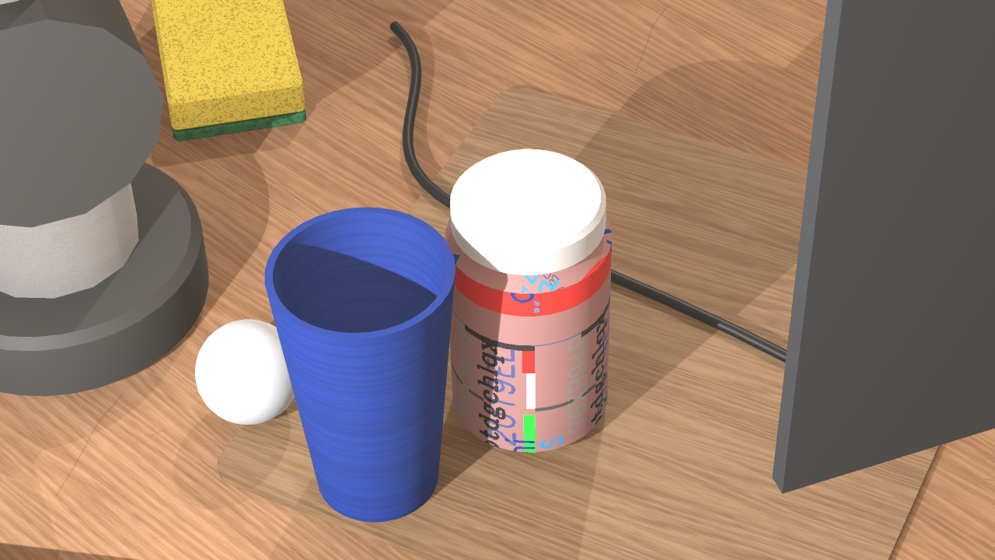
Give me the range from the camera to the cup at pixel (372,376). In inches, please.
approximately 28.7 in
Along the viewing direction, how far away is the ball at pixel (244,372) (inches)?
approximately 31.8 in
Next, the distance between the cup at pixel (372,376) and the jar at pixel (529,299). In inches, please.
approximately 2.7 in
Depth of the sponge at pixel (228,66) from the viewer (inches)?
approximately 38.3 in
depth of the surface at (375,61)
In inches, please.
approximately 39.9 in
